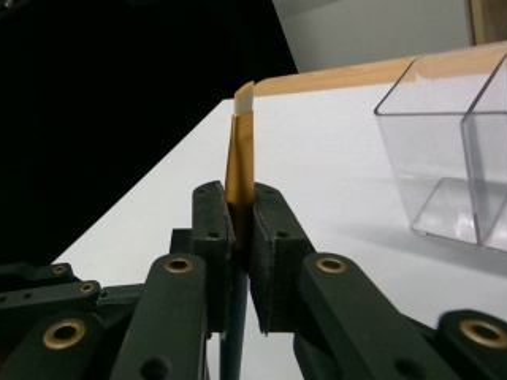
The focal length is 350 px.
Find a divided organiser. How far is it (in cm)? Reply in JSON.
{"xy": [457, 113], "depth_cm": 15.9}
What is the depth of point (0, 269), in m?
0.15
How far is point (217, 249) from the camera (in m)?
0.08
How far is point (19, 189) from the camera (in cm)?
112.5
